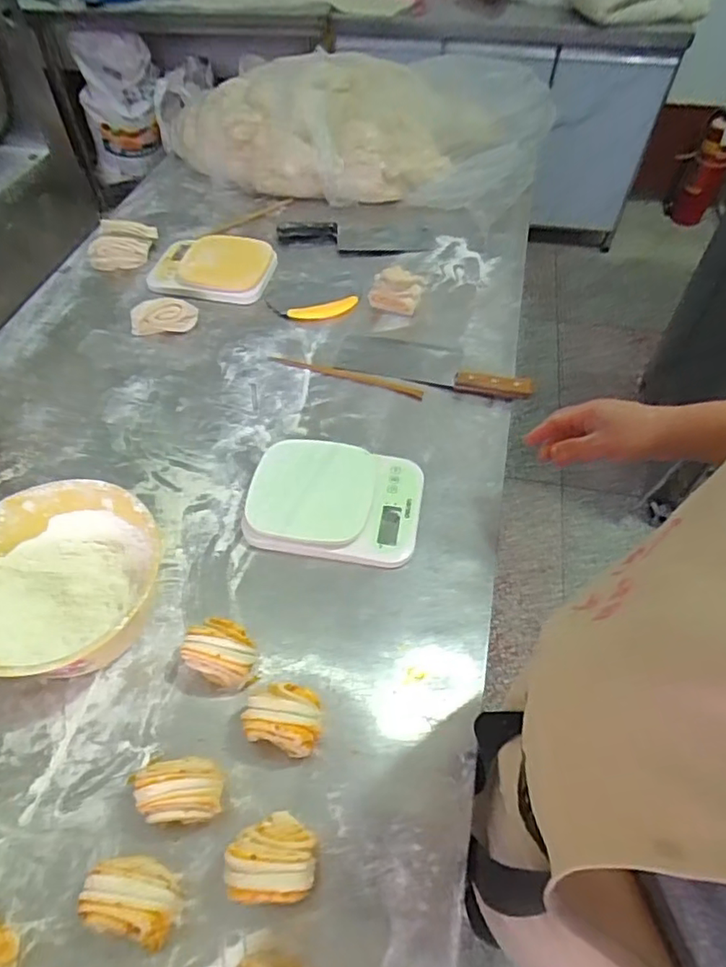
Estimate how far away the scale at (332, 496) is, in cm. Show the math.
Edge pixels: (248, 488), (419, 515)
Physical size: about 20.3 cm
Apparent size = sqrt((419 - 248)^2 + (515 - 488)^2) = 173 px
Focal length: about 570 px
Depth = focal length * physical size / apparent size = 570 * 20.3 / 173 = 66.9 cm
